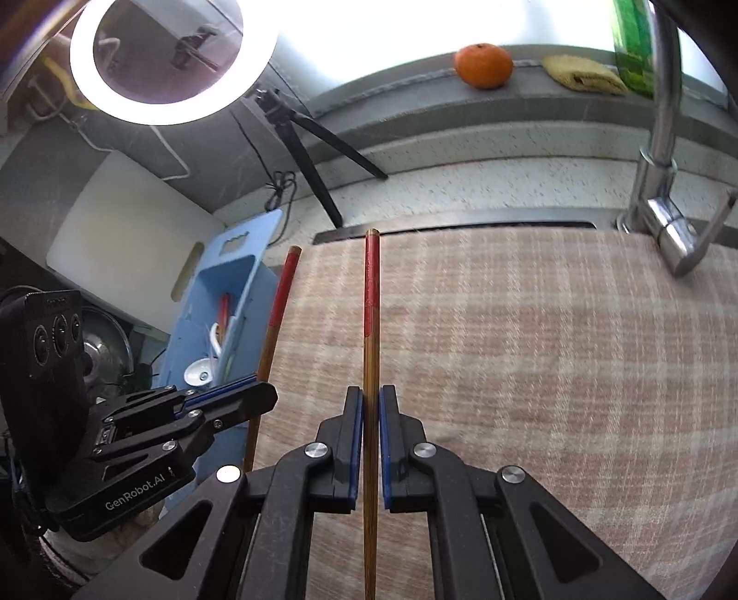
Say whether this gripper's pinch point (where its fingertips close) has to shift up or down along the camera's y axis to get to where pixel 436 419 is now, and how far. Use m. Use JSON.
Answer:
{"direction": "down", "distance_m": 0.031}

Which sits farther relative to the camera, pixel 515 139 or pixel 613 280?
pixel 515 139

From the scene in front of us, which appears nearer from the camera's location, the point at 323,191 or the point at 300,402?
the point at 300,402

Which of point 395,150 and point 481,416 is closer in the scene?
point 481,416

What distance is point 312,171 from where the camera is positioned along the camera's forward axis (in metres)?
0.309

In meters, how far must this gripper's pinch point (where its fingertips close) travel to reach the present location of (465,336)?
0.097

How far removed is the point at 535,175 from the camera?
0.260 metres

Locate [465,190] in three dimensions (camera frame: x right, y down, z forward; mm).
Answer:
(111, -153, 297)

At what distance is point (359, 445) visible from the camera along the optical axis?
0.084 meters

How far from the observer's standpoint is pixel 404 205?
0.333 meters

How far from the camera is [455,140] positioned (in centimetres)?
28.7

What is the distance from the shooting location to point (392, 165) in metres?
0.352

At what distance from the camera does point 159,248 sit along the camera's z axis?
1.470ft

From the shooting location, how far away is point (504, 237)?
0.207 metres

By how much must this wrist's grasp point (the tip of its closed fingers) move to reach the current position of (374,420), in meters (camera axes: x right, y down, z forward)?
(0.000, 0.005, -0.015)

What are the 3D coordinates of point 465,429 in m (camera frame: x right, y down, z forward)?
(0.063, 0.072, 0.172)

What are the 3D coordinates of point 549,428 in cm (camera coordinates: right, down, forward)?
(11.1, 6.7, 14.4)

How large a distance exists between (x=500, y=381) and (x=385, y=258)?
148mm

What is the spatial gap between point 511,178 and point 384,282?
8.01 inches

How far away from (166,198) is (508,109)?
0.625 metres

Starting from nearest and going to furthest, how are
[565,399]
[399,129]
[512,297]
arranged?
[565,399], [512,297], [399,129]

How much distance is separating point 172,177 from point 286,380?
50.9 centimetres

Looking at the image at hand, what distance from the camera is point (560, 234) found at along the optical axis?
0.601 ft

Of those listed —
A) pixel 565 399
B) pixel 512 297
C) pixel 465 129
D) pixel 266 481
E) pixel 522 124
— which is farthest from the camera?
pixel 465 129

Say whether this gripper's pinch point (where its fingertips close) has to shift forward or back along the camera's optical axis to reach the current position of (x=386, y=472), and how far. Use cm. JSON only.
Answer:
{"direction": "back", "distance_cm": 5.7}

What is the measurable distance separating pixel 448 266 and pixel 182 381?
0.378 metres

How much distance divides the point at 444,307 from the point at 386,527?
0.172 meters
